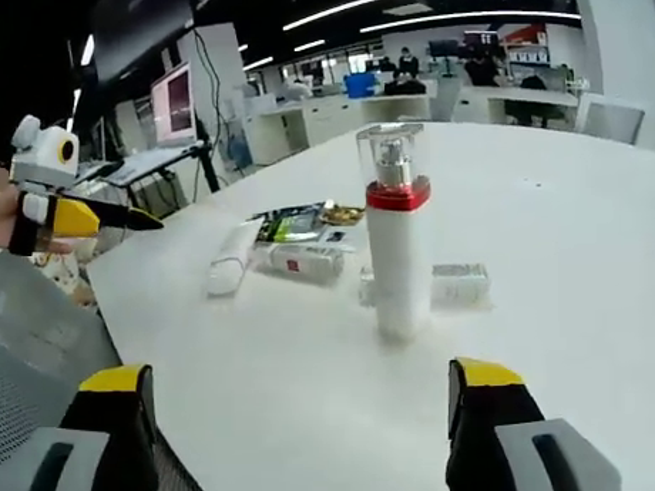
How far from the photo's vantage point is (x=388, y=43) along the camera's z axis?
16.070 feet

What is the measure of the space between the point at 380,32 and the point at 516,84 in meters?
3.318

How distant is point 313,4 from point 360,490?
591.1cm

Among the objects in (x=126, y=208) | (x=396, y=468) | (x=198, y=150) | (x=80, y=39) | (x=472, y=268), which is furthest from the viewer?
(x=80, y=39)

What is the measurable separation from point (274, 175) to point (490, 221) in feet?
1.844

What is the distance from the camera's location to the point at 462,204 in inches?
16.99

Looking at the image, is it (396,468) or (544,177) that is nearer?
(396,468)

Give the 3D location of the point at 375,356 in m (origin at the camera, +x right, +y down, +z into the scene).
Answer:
(0.040, 0.091, 0.233)

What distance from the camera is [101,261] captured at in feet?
1.702

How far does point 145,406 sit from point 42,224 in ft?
0.686

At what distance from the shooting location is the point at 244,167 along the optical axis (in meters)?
4.092

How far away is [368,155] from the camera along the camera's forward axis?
0.191 meters

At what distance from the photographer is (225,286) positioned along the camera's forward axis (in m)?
0.342

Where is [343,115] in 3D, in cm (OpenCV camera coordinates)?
(17.5, -124.7, 272.2)

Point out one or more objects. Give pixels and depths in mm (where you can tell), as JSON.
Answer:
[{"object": "grey mesh chair", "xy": [6, 362]}, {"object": "long white tube", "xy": [231, 259], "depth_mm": 357}, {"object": "red band", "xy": [397, 197]}, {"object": "round white table", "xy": [590, 362]}, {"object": "small clear bottle", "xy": [459, 285]}]

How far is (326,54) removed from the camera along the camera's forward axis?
4913mm

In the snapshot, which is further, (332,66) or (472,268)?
(332,66)

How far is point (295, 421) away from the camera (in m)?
0.191
